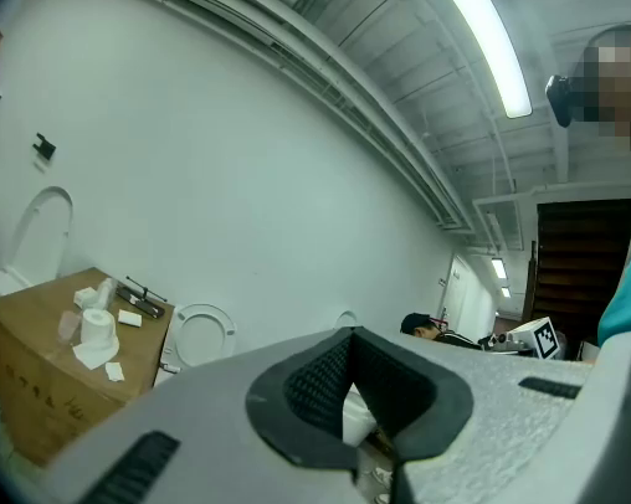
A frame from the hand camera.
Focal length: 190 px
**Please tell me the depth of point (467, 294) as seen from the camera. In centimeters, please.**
I'd say 340.6 centimeters.

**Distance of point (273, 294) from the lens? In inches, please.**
Depth: 54.8 inches.

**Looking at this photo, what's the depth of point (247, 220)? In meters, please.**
I'd estimate 1.275 meters.

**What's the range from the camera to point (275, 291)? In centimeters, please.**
I'd estimate 139.4 centimeters.

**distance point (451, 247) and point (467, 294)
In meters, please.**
1.594 meters

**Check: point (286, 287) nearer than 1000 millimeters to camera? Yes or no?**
No.

